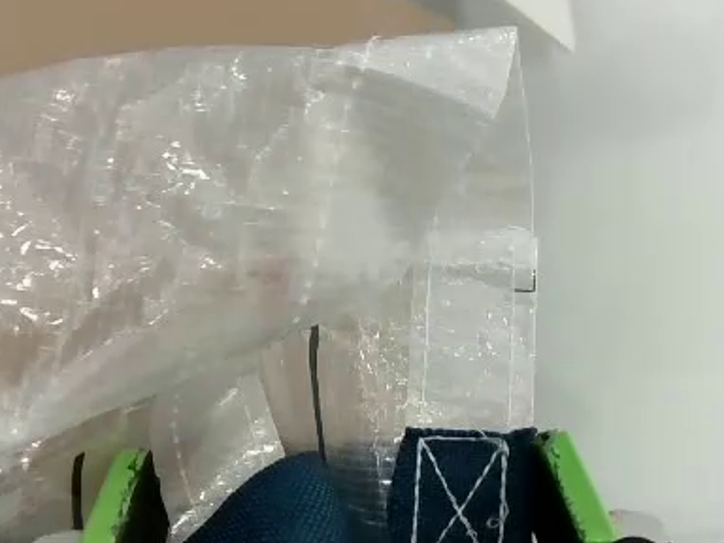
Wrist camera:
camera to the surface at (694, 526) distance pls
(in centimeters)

Around 130.8 centimeters.

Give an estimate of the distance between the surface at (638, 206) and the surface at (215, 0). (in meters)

roughly 1.154 meters

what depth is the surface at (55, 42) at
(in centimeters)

Roughly 30.2 centimeters.

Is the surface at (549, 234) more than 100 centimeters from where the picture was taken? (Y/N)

Y

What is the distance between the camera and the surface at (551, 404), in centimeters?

It's about 147.2 centimeters away.

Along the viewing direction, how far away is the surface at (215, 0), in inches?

I'd estimate 15.9 inches.

